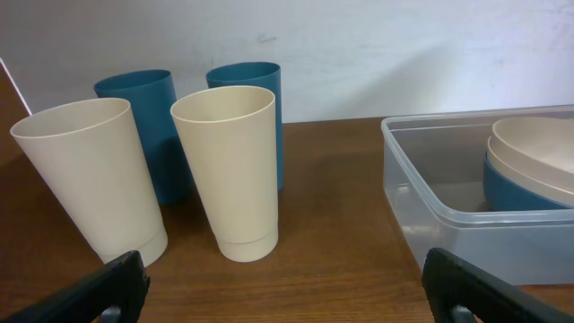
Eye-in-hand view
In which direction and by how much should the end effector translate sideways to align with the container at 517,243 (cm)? Should be 17.9 centimetres to the right.
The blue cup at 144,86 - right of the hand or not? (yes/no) No
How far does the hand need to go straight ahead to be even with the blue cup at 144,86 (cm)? About 25.7 centimetres along the axis.
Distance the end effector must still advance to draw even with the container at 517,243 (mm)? 104 millimetres or so.
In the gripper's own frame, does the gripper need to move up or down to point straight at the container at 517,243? Go down.
